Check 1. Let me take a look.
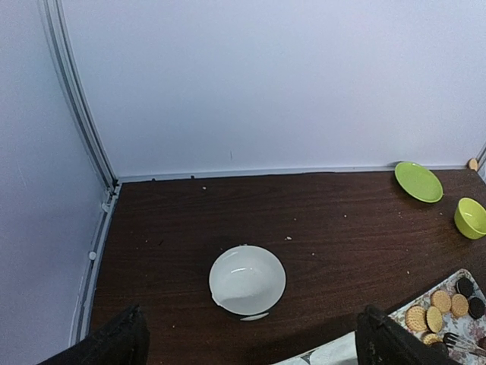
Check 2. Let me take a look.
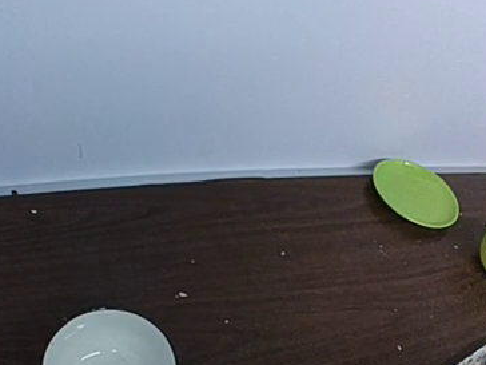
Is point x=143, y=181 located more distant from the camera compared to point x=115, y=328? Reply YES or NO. YES
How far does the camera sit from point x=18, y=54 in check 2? 44.0 centimeters
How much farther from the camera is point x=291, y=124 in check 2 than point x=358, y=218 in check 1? 12.0 centimeters
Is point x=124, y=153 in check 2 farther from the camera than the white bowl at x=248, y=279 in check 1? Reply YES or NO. YES
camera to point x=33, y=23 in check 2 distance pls 42.4 centimeters
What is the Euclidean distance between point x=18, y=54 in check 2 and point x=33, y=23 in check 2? 4.1 centimeters
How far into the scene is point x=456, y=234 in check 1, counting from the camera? 47.2 centimeters
